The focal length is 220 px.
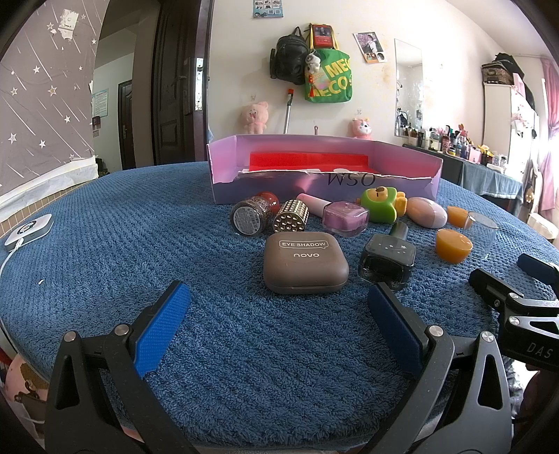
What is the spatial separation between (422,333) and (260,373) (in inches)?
2.56

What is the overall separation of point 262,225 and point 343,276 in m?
0.081

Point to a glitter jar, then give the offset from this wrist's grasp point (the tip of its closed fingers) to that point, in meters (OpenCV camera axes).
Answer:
(250, 217), offset (-0.022, -0.039, 0.040)

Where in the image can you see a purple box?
(223, 171)

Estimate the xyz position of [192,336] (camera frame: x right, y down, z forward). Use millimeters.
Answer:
(-40, 54, 87)

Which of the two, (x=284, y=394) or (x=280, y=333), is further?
(x=280, y=333)

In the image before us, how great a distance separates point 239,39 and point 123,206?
149.5 cm

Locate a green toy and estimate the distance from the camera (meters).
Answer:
[378, 204], 0.186 meters

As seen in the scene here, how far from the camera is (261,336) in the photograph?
0.089 metres

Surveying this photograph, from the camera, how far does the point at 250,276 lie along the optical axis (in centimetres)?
12.9

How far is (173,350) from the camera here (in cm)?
7.7

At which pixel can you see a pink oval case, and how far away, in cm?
(426,211), 18.3 cm

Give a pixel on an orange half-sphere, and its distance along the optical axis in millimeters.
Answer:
(453,244), 130 millimeters

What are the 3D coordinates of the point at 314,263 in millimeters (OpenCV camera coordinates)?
(20, 22, 114)

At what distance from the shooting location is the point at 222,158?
0.294m

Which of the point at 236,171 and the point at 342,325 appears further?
the point at 236,171

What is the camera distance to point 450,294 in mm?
102

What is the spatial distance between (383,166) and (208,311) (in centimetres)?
42.1

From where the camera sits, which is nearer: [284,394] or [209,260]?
[284,394]

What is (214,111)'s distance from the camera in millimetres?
1301

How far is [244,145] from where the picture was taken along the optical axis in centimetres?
41.5

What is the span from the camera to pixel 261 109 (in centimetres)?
124.8

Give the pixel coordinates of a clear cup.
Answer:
(483, 230)
